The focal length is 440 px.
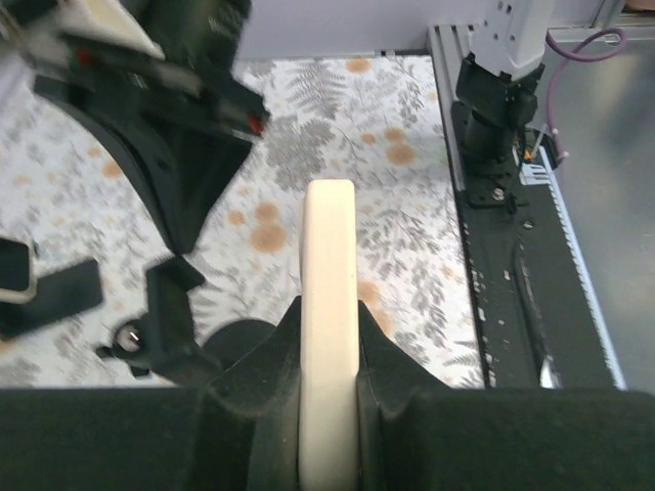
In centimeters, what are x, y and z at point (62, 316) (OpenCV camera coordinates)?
(-29.9, 8.0, 50.0)

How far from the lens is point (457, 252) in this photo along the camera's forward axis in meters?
0.52

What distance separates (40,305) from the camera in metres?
0.51

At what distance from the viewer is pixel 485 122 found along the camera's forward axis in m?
0.53

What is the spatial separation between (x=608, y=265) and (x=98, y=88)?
20.78 inches

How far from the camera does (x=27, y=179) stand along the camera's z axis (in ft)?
2.08

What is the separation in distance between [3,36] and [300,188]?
46.4 cm

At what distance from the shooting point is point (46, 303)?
510 mm

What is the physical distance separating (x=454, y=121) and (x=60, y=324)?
1.883 ft

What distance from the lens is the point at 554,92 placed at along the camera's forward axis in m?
0.66

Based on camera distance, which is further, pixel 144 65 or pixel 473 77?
pixel 473 77

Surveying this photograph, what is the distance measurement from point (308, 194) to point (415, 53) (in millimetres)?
766

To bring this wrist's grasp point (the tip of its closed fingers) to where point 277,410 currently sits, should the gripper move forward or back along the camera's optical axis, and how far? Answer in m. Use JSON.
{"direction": "back", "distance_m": 0.090}

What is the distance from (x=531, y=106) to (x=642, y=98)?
0.30 m

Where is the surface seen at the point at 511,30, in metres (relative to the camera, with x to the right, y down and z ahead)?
(0.179, -0.210, 0.422)

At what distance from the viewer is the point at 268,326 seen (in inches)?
18.17

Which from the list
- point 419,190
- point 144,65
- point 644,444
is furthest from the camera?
point 419,190

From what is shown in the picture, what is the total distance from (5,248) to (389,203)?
43.0 cm

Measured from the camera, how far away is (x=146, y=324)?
25.2cm

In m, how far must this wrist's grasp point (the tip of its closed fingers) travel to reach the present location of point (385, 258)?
0.38

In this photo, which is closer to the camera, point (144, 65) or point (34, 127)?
point (144, 65)

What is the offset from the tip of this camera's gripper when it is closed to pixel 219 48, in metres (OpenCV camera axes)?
(-0.052, -0.111, 0.056)

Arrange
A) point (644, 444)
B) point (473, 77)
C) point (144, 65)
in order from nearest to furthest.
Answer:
1. point (644, 444)
2. point (144, 65)
3. point (473, 77)

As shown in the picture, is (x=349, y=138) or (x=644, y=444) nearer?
(x=644, y=444)

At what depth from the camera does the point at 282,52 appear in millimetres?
806

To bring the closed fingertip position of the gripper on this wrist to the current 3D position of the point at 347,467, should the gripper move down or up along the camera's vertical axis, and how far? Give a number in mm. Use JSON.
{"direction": "down", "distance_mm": 20}

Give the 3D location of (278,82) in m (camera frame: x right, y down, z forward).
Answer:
(-0.079, -0.267, 0.724)
